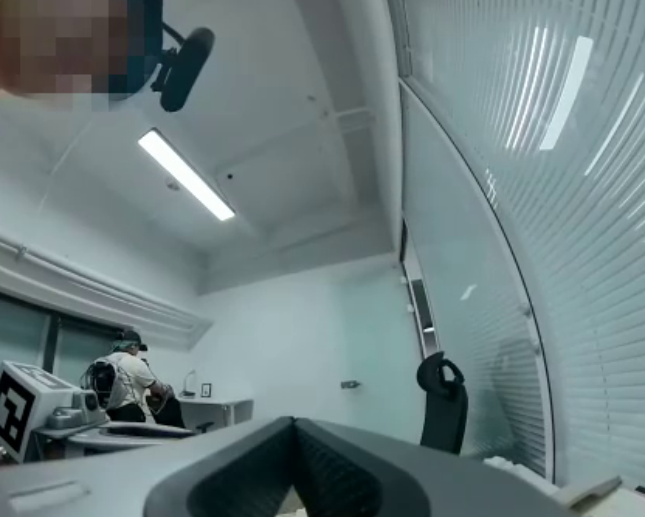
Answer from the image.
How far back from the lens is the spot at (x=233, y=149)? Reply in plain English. Roughly 2.49 meters from the viewpoint.
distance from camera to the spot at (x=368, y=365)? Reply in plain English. About 2.35 meters from the camera.
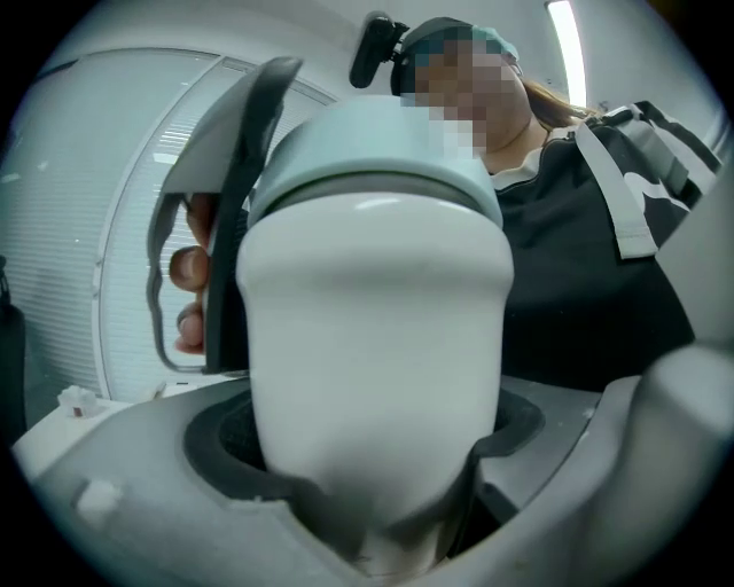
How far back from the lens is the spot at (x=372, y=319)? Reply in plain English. Roughly 0.05 meters from the viewpoint.
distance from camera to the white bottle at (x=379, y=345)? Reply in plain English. About 0.05 meters from the camera.
